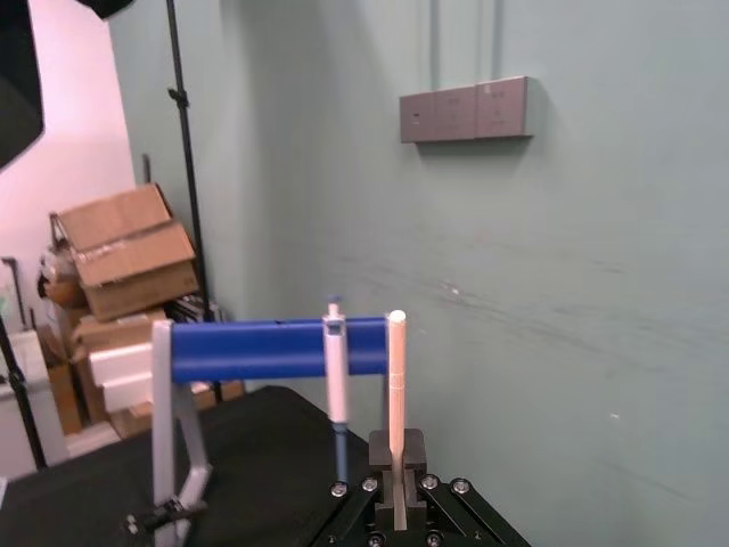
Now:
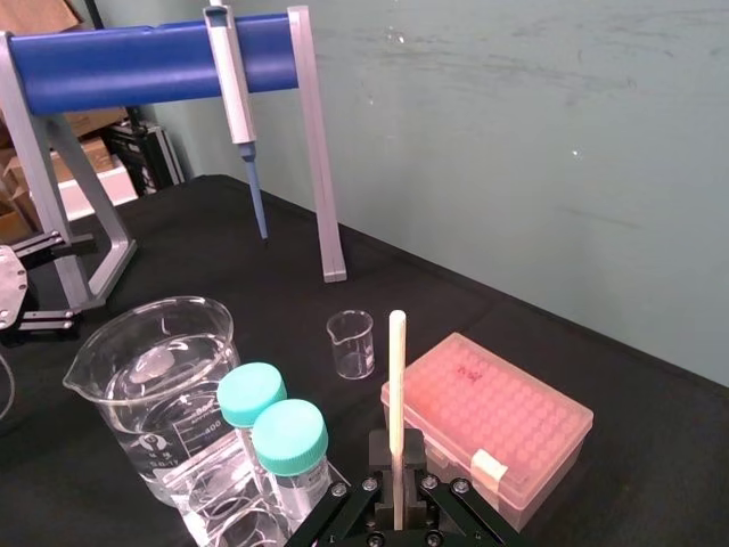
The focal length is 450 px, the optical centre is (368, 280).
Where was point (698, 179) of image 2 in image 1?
out of view
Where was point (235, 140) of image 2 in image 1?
[334, 419]
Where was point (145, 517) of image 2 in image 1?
out of view
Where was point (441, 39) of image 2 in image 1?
[491, 299]
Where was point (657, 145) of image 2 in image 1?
[693, 426]
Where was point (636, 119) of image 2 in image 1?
[670, 400]
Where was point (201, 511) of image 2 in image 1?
out of view
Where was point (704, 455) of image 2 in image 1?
out of view
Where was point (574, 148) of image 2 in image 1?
[613, 412]
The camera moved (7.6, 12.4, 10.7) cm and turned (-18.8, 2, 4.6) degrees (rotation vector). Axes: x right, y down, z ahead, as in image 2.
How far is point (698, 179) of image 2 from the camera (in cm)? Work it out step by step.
Match in image 1: out of view, so can't triangulate
Depth by eye ≈ 54.1 cm
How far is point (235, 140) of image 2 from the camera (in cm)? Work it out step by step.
Match in image 1: (334, 419)
Lens distortion: small
Corrected for the turn = (334, 419) rotated by (18.8, -2, -4.6) degrees = (325, 270)
Shift in y = 270 − 140 = 130 px
Pixels from centre = 270 − 280 = -10 px
Depth = (focal length × move down − pixels from centre × move ahead) / shift = (450 × 12.4 − (-10) × 10.7) / 130 = (5580 − (-107)) / 130 = 5687 / 130 = 43.7 cm
